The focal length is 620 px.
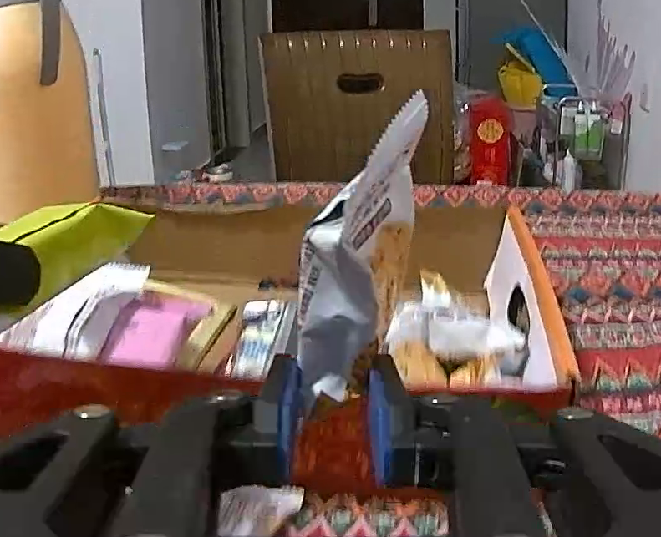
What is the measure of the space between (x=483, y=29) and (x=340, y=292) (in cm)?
301.3

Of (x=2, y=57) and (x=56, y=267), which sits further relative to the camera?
(x=2, y=57)

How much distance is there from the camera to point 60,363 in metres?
0.262

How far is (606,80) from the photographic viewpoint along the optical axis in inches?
83.38

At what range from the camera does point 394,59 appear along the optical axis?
1196 millimetres

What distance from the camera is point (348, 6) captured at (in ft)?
14.774

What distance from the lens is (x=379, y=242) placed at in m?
0.126

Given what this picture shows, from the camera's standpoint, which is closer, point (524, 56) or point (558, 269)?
point (558, 269)

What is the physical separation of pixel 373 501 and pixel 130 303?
0.161m

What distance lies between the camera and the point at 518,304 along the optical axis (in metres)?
0.357

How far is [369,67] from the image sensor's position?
1195mm

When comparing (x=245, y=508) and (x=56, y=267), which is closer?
(x=56, y=267)

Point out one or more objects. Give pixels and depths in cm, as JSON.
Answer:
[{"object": "small wrapper", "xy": [260, 510], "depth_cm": 26.3}, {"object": "silver snack bag", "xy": [360, 255], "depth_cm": 12.2}]

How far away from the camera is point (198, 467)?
0.246 ft

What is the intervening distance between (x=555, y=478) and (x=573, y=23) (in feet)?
9.747

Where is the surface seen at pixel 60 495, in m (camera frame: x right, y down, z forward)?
(-0.031, 0.027, 0.065)

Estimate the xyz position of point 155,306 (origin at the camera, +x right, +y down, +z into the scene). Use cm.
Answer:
(-9.5, 2.1, 32.8)

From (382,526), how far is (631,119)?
1.969 m
